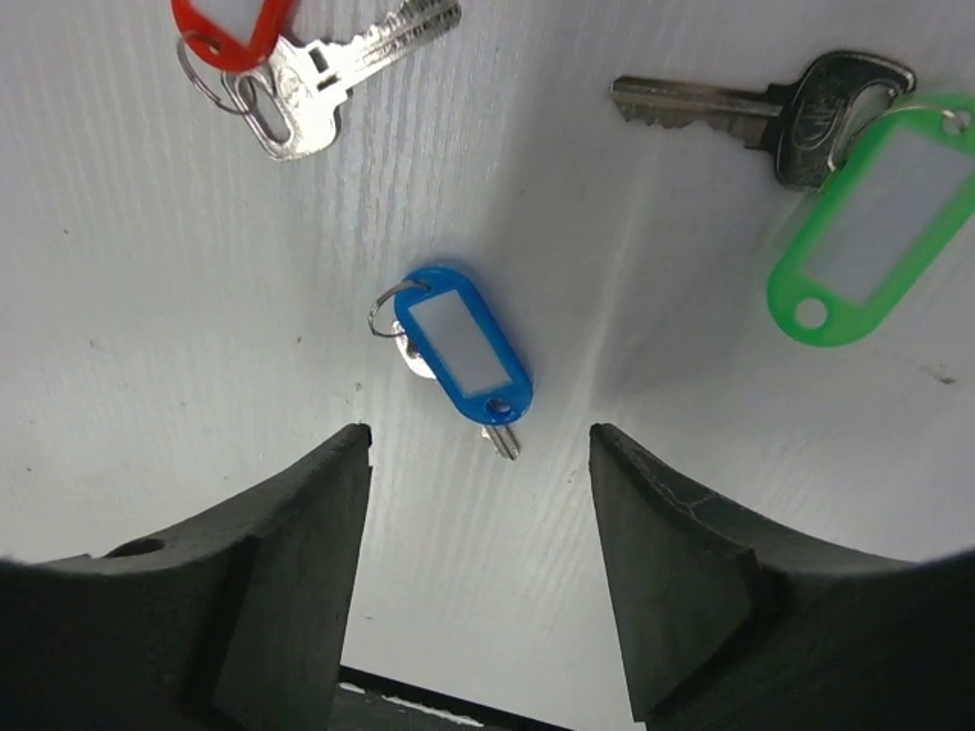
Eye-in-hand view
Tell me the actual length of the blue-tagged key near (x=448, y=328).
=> 0.046 m
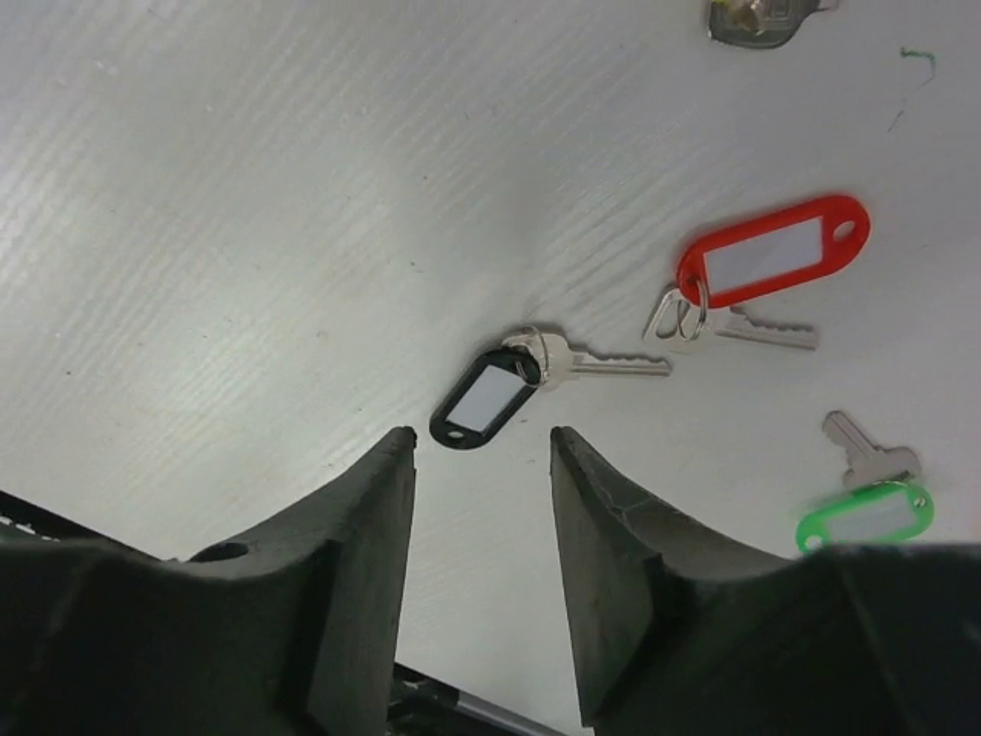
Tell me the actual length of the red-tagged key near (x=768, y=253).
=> 0.049 m
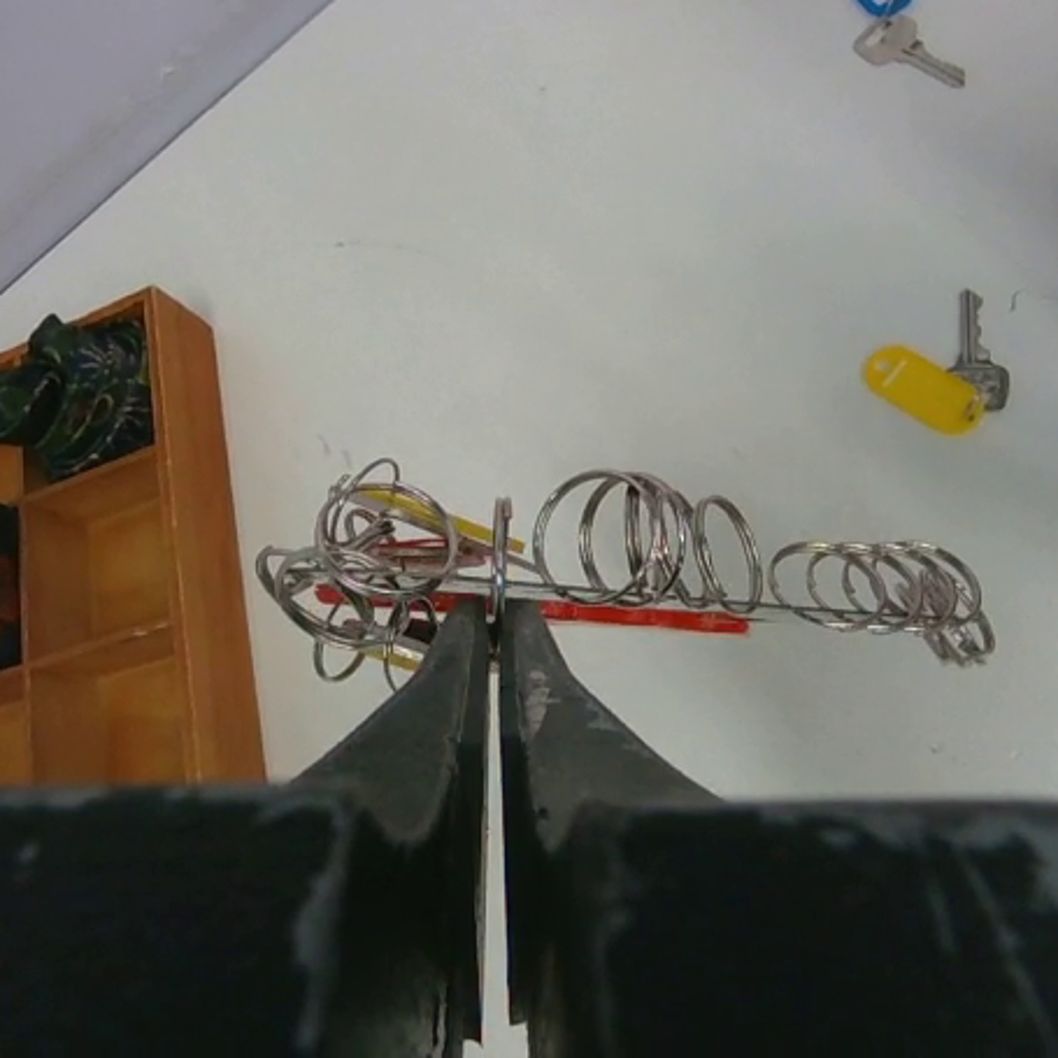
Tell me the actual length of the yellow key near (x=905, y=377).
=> 0.049 m
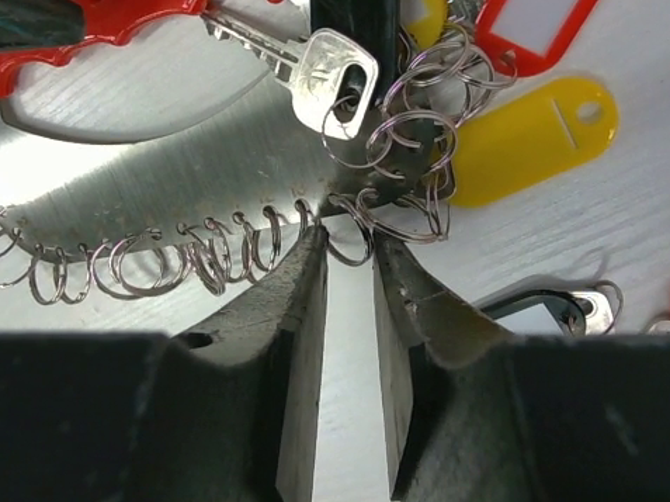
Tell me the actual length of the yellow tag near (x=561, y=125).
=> 0.041 m
